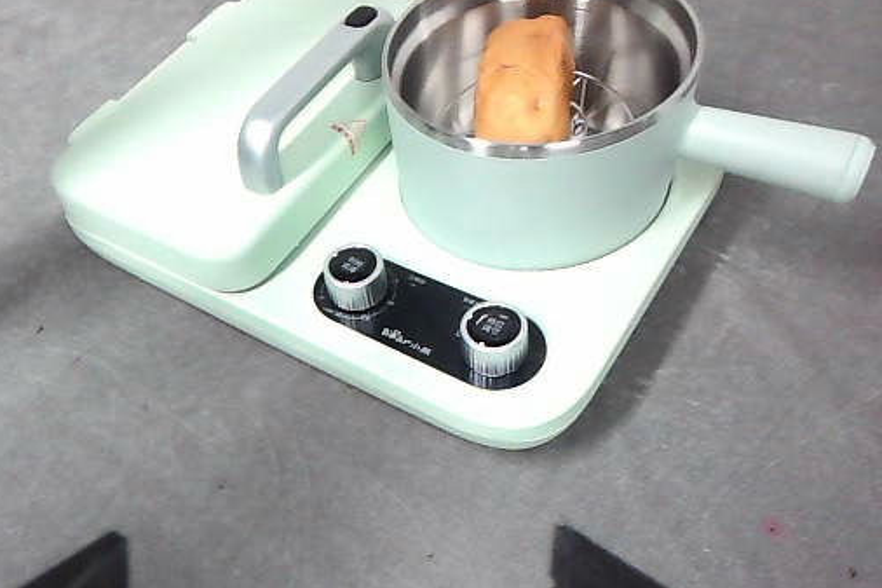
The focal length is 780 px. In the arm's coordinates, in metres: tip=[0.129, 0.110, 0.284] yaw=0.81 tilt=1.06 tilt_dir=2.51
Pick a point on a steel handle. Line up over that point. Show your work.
Steel handle: pixel (356, 39)
Where the gripper would land: below the picture
Gap right in the picture ≈ -0.018 m
Gap up in the picture ≈ 0.371 m
Picture right, in the arm's axes = (cos(yaw), sin(yaw)) = (cos(0.81), sin(0.81)) = (0.689, 0.724)
Picture up, in the arm's axes = (-sin(yaw), cos(yaw)) = (-0.724, 0.689)
Move = gap right · picture right + gap up · picture up = -0.018 · (0.689, 0.724) + 0.371 · (-0.724, 0.689) = (-0.281, 0.243) m
New position = tip + move = (0.129, 0.110) + (-0.281, 0.243) = (-0.152, 0.353) m
Length of the move = √((-0.281)² + 0.243²) = 0.371 m
Lined up before the move (within 0.02 m)? 0.371 ≥ 0.02, so no
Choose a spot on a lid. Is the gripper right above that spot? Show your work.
Lid: pixel (147, 182)
Where the gripper would land: below the picture
Gap right in the picture ≈ -0.150 m
Gap up in the picture ≈ 0.320 m
Picture right, in the arm's axes = (cos(yaw), sin(yaw)) = (cos(0.81), sin(0.81)) = (0.689, 0.724)
Picture up, in the arm's axes = (-sin(yaw), cos(yaw)) = (-0.724, 0.689)
Move = gap right · picture right + gap up · picture up = -0.150 · (0.689, 0.724) + 0.320 · (-0.724, 0.689) = (-0.335, 0.112) m
New position = tip + move = (0.129, 0.110) + (-0.335, 0.112) = (-0.206, 0.222) m
Length of the move = √((-0.335)² + 0.112²) = 0.353 m
Lined up (within 0.02 m)? 0.353 ≥ 0.02, so no
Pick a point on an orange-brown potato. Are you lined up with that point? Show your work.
Orange-brown potato: pixel (523, 91)
Where the gripper would land: below the picture
Gap right in the picture ≈ 0.065 m
Gap up in the picture ≈ 0.295 m
Picture right, in the arm's axes = (cos(yaw), sin(yaw)) = (cos(0.81), sin(0.81)) = (0.689, 0.724)
Picture up, in the arm's axes = (-sin(yaw), cos(yaw)) = (-0.724, 0.689)
Move = gap right · picture right + gap up · picture up = 0.065 · (0.689, 0.724) + 0.295 · (-0.724, 0.689) = (-0.169, 0.250) m
New position = tip + move = (0.129, 0.110) + (-0.169, 0.250) = (-0.040, 0.360) m
Length of the move = √((-0.169)² + 0.250²) = 0.302 m
Lined up (within 0.02 m)? 0.302 ≥ 0.02, so no
